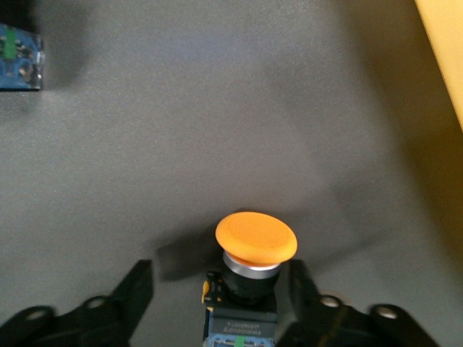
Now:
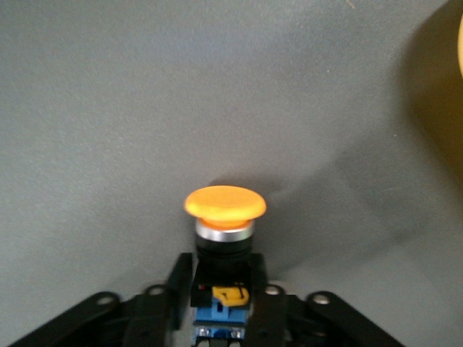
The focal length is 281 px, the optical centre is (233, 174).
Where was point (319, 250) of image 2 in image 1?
[137, 23]
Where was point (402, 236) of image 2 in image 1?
[244, 19]
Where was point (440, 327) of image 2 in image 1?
[286, 160]
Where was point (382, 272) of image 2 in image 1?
[218, 71]
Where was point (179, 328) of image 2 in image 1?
on the gripper
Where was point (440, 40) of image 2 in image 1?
out of view
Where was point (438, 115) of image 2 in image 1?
out of view
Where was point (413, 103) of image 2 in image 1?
out of view
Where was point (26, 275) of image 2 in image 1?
out of view
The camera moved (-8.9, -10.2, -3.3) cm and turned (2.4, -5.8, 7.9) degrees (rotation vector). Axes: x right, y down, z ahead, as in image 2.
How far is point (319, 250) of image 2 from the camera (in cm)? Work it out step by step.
Match in image 1: (137, 23)
Lens distortion: small
With the camera's turn undone = (137, 23) rotated by (-2.4, 5.8, -7.9) degrees = (151, 54)
Parallax in y = 54 − 250 = -196 px
Pixels from centre = 54 − 174 = -120 px
Depth = (focal length × move down − pixels from centre × move ahead) ÷ parallax = (281 × (-10.2) − (-120) × (-3.3)) ÷ (-196) = (-2866.2 − 396) ÷ (-196) = -3262.2 ÷ (-196) = 16.6 cm
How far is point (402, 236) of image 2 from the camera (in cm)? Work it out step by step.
Match in image 1: (244, 19)
Lens distortion: small
With the camera's turn undone = (244, 19) rotated by (-2.4, 5.8, -7.9) degrees = (252, 31)
Parallax in y = 31 − 236 = -205 px
Pixels from centre = 31 − 174 = -143 px
Depth = (focal length × move down − pixels from centre × move ahead) ÷ parallax = (281 × (-10.2) − (-143) × (-3.3)) ÷ (-205) = (-2866.2 − 471.9) ÷ (-205) = -3338.1 ÷ (-205) = 16.3 cm
